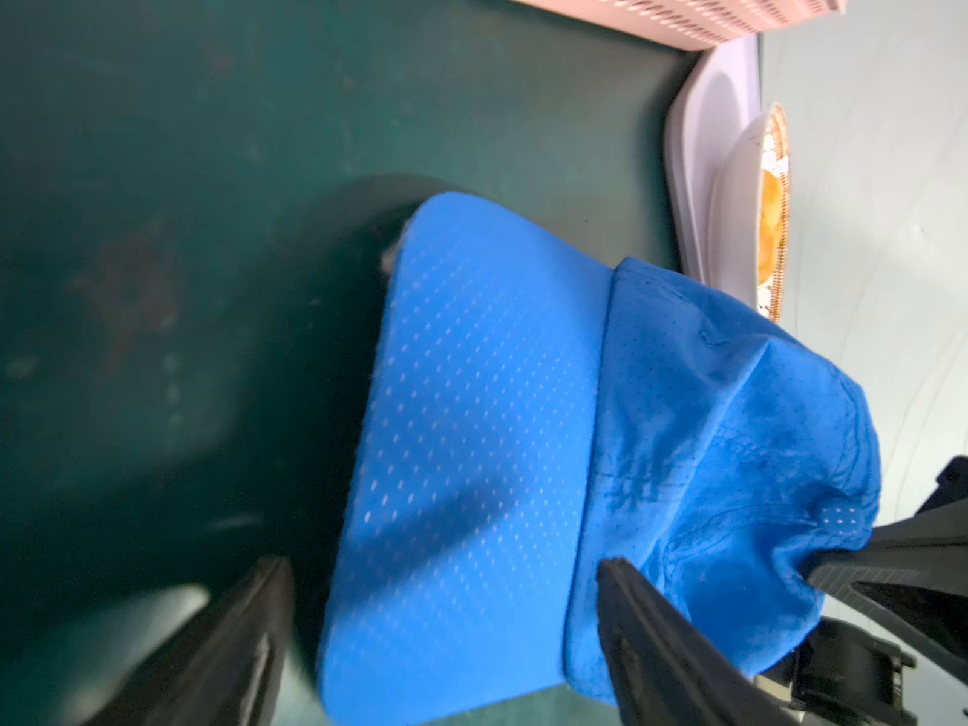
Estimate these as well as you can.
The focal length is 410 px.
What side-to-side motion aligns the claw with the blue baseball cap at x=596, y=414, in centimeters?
4.7 cm to the right

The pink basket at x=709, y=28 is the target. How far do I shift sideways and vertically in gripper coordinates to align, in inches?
5.7 in to the right, 5.3 in up

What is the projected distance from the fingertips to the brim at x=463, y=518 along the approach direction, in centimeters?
0.6 cm

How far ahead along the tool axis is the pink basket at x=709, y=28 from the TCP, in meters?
0.209 m

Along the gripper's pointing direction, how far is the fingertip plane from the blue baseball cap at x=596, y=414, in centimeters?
4.0 cm

